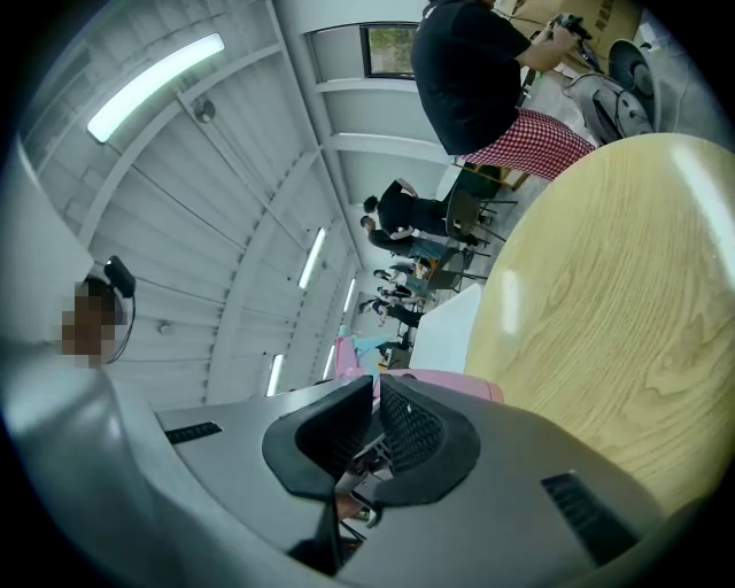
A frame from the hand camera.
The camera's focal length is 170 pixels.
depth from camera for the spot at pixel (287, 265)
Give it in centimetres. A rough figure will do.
roughly 263 cm

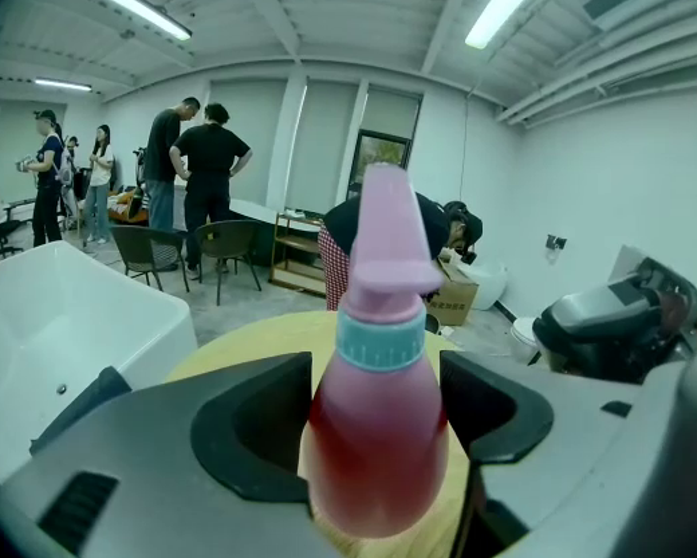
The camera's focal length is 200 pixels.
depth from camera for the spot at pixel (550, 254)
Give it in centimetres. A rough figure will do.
roughly 138 cm

